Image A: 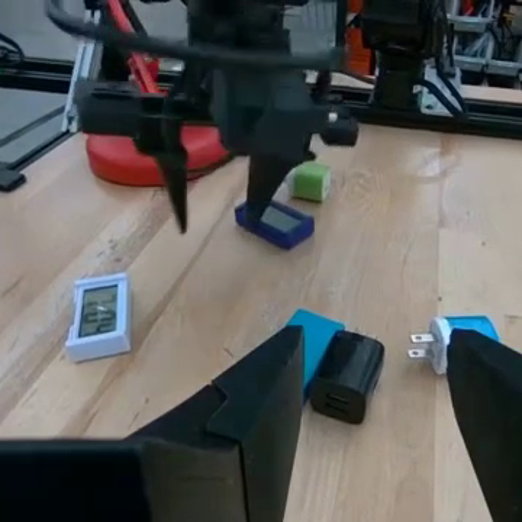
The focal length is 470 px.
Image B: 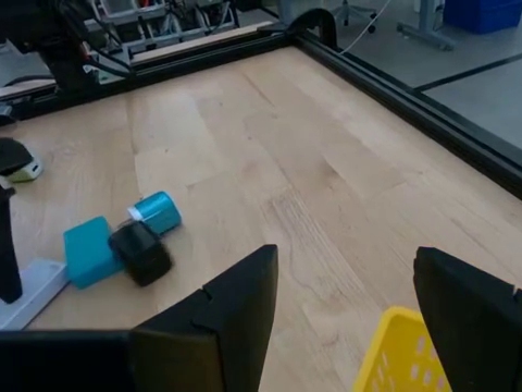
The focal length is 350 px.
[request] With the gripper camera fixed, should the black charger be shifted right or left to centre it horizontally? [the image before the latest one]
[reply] left
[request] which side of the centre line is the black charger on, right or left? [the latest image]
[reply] left
